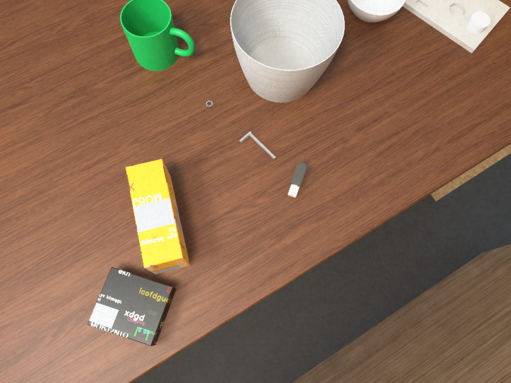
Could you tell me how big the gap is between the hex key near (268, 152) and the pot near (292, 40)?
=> 5.7 centimetres
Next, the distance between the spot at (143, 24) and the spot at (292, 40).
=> 22.9 centimetres
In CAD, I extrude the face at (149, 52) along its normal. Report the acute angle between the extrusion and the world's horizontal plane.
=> 1 deg
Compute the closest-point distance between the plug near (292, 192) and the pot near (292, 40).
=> 9.6 centimetres
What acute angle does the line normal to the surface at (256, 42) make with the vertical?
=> 75 deg
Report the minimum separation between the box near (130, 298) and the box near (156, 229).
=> 0.9 centimetres
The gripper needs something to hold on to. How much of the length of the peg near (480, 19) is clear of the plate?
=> 1.6 centimetres
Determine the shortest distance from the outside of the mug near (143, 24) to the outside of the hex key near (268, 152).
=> 14.3 centimetres
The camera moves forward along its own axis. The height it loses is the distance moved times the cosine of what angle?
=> 18 deg
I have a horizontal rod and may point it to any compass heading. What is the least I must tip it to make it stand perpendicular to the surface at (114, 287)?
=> 90 deg
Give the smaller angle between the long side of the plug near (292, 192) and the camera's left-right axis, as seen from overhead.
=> 70 deg
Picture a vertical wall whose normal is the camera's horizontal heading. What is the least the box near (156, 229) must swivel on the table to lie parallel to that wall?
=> 75 deg
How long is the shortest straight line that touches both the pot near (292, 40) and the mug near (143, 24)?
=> 6.2 centimetres
